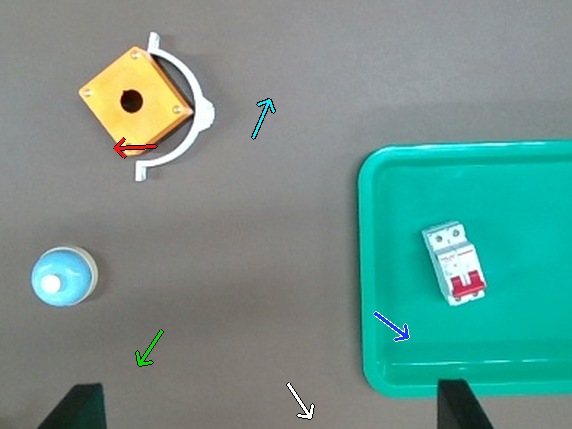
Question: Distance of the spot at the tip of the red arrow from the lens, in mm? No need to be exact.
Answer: 598 millimetres

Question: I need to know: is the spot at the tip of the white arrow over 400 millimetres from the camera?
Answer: yes

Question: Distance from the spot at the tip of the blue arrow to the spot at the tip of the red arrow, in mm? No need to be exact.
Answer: 370 millimetres

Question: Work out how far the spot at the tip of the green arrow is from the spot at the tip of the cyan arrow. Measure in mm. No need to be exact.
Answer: 320 millimetres

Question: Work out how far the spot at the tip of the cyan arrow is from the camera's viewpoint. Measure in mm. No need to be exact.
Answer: 582 millimetres

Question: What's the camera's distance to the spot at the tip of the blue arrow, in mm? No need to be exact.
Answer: 610 millimetres

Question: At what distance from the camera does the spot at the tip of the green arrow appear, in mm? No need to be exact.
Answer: 632 millimetres

